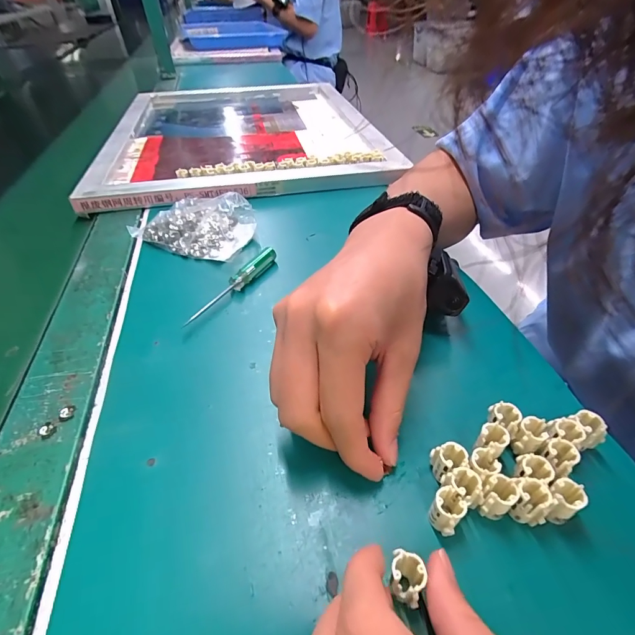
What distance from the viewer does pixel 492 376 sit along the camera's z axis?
0.851ft

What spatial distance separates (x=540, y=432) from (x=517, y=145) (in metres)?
0.231

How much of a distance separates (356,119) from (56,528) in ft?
2.112

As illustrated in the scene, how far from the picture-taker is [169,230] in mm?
375

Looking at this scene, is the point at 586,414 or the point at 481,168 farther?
the point at 481,168

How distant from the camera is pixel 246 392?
0.249 m

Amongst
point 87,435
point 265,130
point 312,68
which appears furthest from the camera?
point 312,68

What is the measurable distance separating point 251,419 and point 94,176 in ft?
1.290

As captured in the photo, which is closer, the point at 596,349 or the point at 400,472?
the point at 400,472

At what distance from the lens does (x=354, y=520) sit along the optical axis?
190 millimetres

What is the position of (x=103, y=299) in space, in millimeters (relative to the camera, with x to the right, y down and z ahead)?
(-184, -16, 316)

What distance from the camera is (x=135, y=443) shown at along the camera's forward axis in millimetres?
221

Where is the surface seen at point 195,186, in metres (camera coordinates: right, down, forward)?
(-0.146, -0.156, 0.440)

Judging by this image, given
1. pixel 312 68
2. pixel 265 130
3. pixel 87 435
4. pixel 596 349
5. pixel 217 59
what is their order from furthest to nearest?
pixel 312 68 → pixel 217 59 → pixel 265 130 → pixel 596 349 → pixel 87 435

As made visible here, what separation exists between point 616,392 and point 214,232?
37.7cm

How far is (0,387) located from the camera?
0.848 feet

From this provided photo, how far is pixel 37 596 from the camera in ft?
0.548

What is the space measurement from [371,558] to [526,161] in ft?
1.030

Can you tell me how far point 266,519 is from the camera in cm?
19.2

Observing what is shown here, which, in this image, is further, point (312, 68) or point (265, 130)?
point (312, 68)

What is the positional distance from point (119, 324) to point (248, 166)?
0.893ft

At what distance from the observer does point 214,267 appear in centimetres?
35.5

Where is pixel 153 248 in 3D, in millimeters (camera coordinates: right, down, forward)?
(-165, -70, 371)
